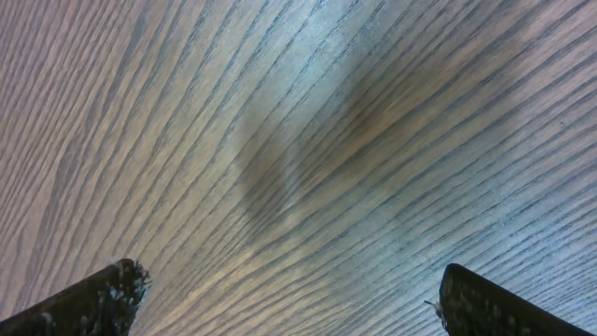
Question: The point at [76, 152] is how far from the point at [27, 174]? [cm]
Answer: I get 5.0 centimeters.

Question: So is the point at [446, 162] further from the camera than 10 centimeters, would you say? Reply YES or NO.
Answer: YES

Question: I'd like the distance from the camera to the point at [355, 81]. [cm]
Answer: Its depth is about 13.6 centimeters.

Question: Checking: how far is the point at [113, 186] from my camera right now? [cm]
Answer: Maybe 18.9 centimeters.

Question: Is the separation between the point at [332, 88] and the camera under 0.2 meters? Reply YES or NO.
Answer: YES

